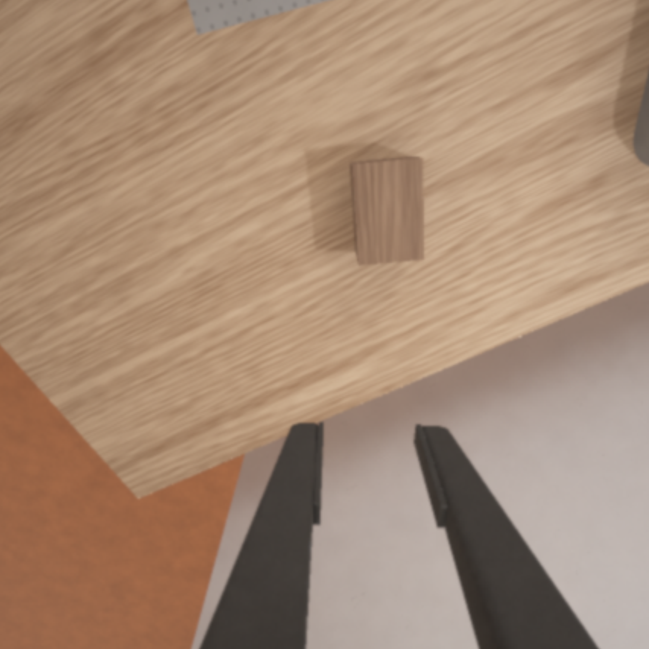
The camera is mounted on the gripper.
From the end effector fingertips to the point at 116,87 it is 370 mm.
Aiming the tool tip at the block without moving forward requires 33 mm right and 21 mm up.
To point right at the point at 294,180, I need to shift 42 mm left and 40 mm up.
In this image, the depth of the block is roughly 331 mm.
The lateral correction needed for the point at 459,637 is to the right.
